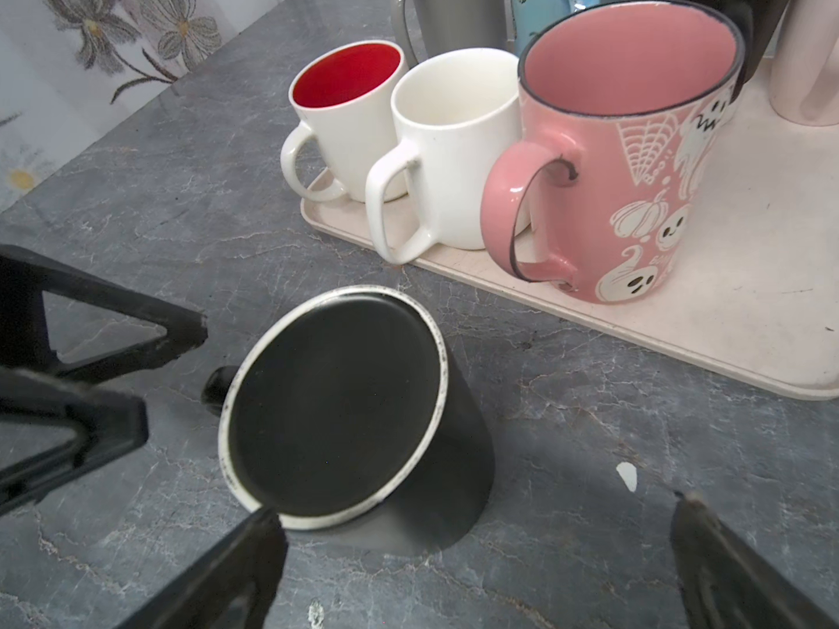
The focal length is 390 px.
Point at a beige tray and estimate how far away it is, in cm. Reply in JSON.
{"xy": [765, 308], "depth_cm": 21.6}
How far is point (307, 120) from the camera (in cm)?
26.6
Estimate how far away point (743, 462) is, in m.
0.18
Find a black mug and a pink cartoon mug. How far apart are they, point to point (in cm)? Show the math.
Black mug: pixel (388, 473), depth: about 12.1 cm
Pink cartoon mug: pixel (629, 71), depth: about 19.3 cm
Gap in the image plane: about 18.5 cm
Depth gap = 19.3 - 12.1 = 7.2 cm
Total distance = sqrt(gap in the image plane^2 + depth gap^2) = sqrt(18.5^2 + 7.2^2) = 19.9 cm
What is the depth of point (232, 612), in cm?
8.1
